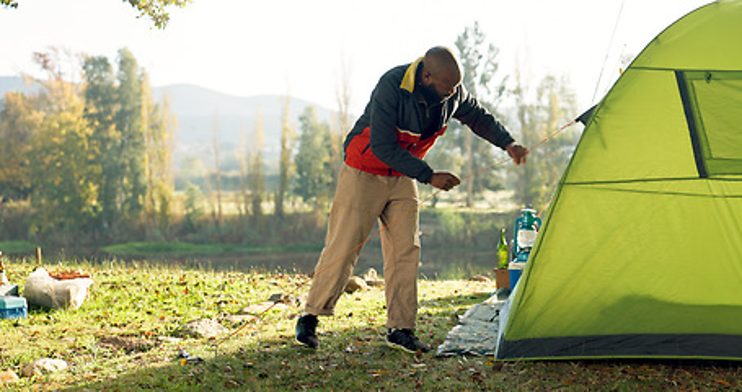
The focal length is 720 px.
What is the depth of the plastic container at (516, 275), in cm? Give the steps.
Edges: (523, 261), (511, 291)
Actual size ≈ 26.2 cm
Apparent size = √((523 − 511)² + (291 − 261)²) = 32 px
Depth = focal length × actual size ÷ apparent size = 720 × 26.2 ÷ 32 = 589.5 cm
